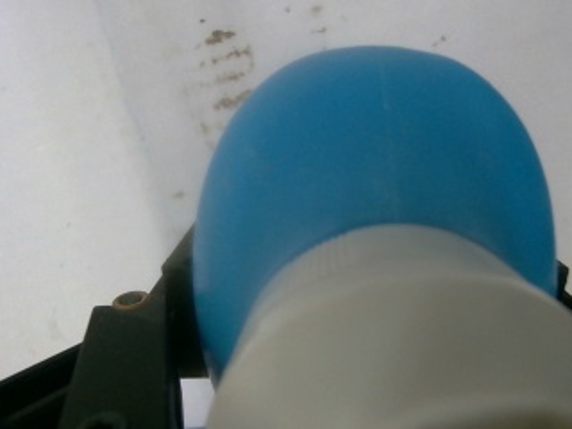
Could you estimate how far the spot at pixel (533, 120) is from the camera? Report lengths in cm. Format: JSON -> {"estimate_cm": 21}
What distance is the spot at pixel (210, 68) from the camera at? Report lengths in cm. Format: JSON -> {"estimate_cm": 22}
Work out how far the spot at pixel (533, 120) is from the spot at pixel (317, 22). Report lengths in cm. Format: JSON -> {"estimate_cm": 13}
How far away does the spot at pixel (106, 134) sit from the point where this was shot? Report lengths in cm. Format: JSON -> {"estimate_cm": 24}
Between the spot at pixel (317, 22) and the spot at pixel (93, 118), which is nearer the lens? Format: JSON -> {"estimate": "spot at pixel (317, 22)"}
